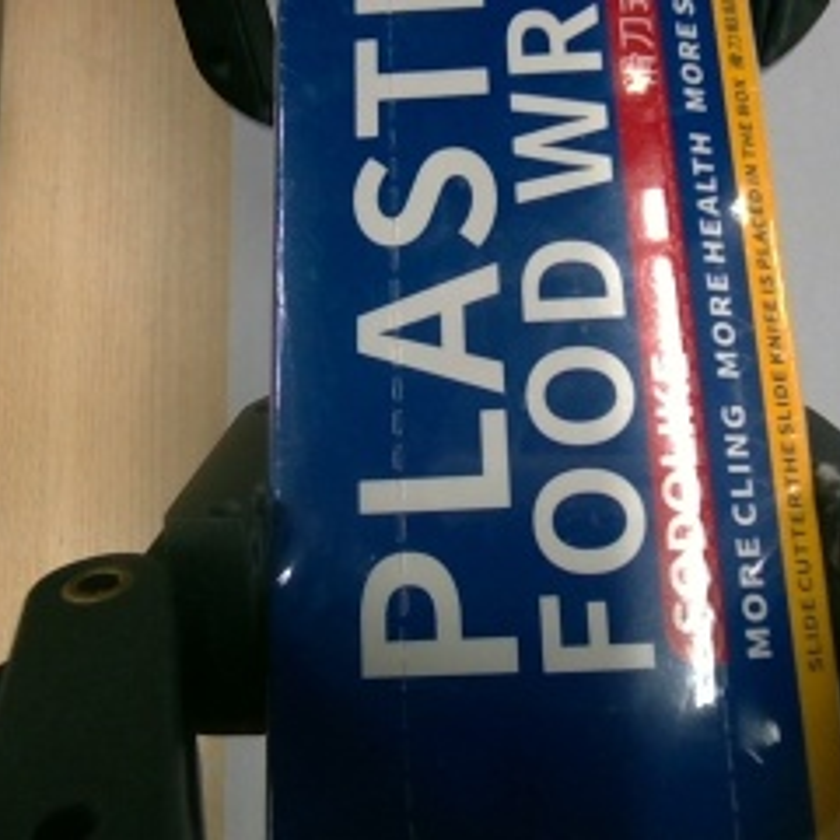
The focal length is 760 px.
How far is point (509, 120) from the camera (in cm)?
8.3
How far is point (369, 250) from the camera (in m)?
0.081
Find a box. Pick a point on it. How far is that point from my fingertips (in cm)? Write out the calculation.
Where the fingertips would meet: at (538, 463), depth ≈ 11.2 cm
Box: at (554, 652), depth ≈ 7.2 cm
Ahead = object depth - fingertip depth = 7.2 - 11.2 = -4.0 cm
Right of the fingertips ≈ -0.2 cm
Down from the fingertips ≈ 1.5 cm
Total distance = √(ahead² + right² + down²) = √((-4.0)² + (-0.2)² + 1.5²) = 4.3 cm
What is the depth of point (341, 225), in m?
0.082
